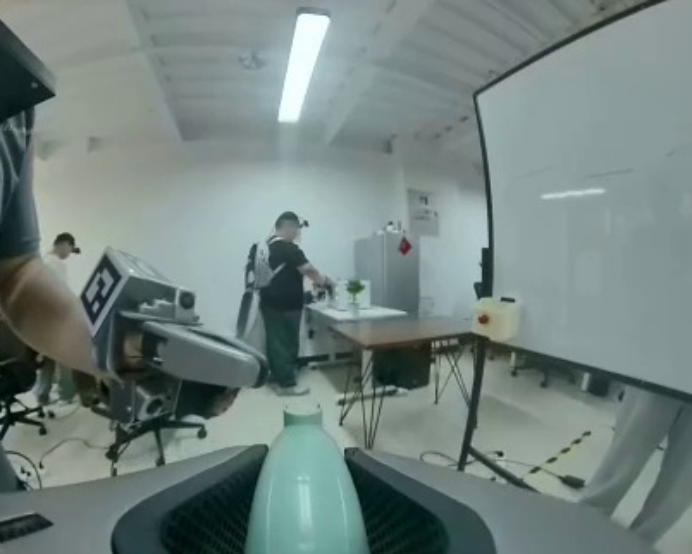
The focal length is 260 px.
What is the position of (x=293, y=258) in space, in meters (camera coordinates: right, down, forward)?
(-0.490, -0.176, 2.423)

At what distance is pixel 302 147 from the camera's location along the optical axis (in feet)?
11.540

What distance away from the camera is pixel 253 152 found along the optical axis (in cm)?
328.5

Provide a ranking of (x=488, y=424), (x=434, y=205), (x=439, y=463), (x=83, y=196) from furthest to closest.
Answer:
(x=434, y=205) → (x=83, y=196) → (x=488, y=424) → (x=439, y=463)

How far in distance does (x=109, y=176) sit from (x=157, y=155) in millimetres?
727

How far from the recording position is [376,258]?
3.303 m

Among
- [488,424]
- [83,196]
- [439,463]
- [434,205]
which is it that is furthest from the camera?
[434,205]

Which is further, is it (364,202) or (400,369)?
(364,202)

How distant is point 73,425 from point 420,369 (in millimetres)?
3684

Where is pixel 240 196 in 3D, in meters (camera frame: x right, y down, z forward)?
(-1.349, -1.077, 3.198)

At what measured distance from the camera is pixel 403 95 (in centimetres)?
296.9

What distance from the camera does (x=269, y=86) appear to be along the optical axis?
8.528 ft

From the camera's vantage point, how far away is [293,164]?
136.35 inches

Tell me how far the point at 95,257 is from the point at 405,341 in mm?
3775

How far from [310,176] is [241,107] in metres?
1.269

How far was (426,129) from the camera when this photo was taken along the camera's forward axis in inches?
148.64

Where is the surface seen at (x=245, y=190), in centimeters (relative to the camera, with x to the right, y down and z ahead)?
(-128.8, -117.3, 322.5)

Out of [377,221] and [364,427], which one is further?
[377,221]

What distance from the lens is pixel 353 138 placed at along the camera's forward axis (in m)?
3.796

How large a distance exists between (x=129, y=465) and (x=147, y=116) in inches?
149.29

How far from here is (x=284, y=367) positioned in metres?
2.475

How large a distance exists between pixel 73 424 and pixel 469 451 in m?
3.224

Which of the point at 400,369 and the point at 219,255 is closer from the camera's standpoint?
the point at 400,369
